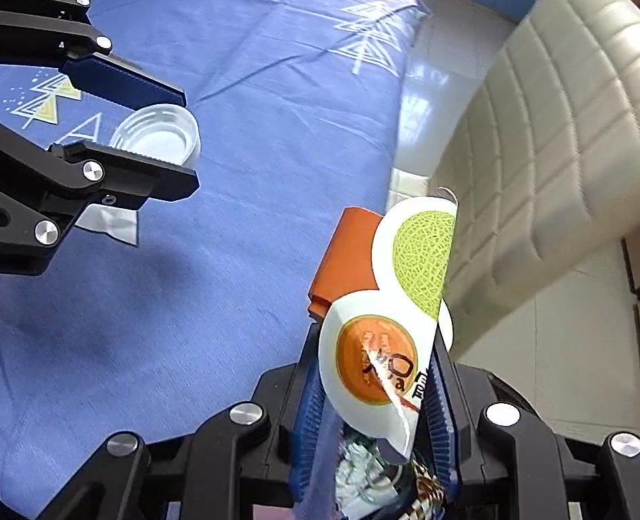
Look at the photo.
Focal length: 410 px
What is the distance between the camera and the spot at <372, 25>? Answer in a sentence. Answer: The camera is 18.6 inches from the spot at <372, 25>.
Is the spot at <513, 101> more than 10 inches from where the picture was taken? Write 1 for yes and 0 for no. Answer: 1
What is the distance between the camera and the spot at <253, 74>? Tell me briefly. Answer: 14.9 inches or so.
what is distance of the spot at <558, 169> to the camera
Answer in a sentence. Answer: The spot at <558, 169> sits about 12.2 inches away.
